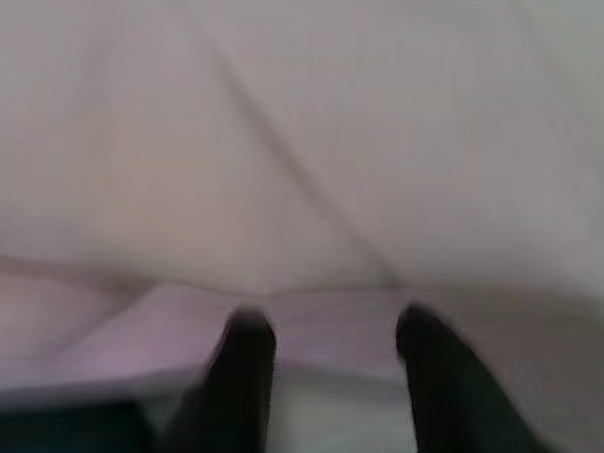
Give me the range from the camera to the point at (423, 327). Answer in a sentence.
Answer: Looking through the camera, the point at (423, 327) is about 9.1 centimeters away.
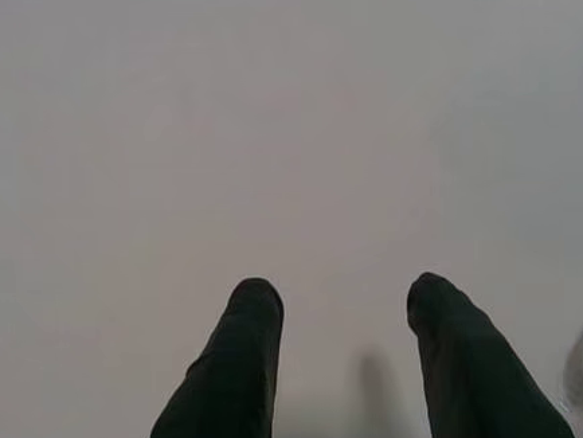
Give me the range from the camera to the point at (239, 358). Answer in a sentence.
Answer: Looking through the camera, the point at (239, 358) is about 7.5 centimeters away.
